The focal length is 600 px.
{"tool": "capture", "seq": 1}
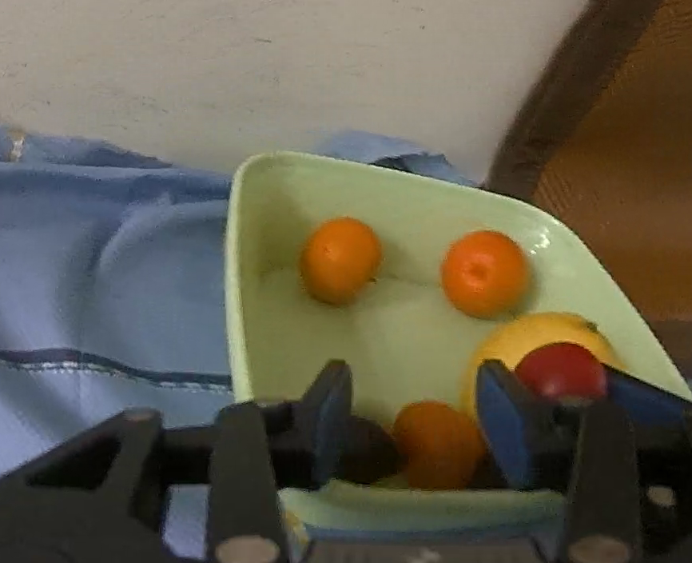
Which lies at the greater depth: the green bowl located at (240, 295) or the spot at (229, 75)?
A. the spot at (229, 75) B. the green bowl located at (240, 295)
A. the spot at (229, 75)
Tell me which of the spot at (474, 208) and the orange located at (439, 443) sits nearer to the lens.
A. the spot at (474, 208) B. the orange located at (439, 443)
B. the orange located at (439, 443)
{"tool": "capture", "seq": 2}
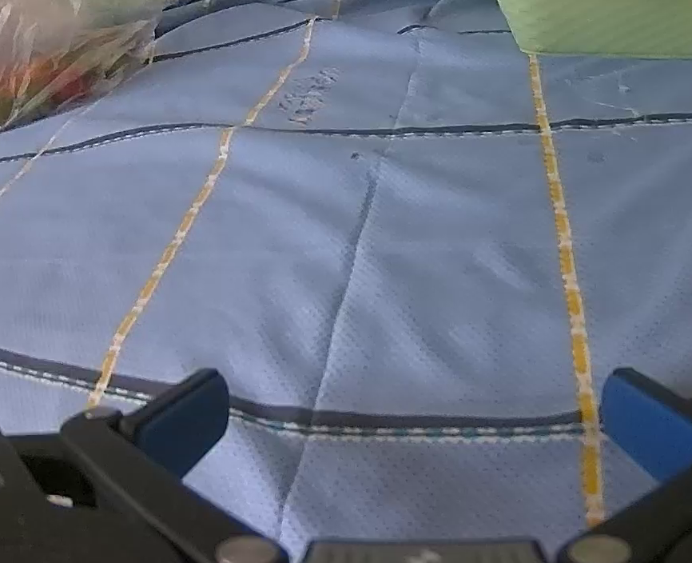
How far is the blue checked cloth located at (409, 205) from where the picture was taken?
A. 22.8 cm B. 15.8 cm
A. 22.8 cm
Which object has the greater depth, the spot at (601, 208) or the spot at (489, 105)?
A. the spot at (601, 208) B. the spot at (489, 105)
B. the spot at (489, 105)
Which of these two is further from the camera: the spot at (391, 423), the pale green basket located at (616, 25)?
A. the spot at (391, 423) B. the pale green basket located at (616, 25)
B. the pale green basket located at (616, 25)
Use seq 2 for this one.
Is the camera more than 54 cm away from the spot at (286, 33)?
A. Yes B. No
B. No
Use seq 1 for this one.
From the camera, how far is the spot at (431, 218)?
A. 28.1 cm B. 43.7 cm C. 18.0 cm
A. 28.1 cm
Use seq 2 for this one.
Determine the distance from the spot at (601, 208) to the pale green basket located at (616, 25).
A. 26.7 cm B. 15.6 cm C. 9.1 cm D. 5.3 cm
B. 15.6 cm
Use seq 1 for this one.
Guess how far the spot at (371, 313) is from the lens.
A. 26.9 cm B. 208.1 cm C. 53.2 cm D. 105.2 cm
A. 26.9 cm
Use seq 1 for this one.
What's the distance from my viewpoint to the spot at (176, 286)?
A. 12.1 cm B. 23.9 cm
B. 23.9 cm
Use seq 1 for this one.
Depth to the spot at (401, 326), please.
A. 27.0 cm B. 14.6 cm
A. 27.0 cm
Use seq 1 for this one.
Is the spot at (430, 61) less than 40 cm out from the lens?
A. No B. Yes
B. Yes
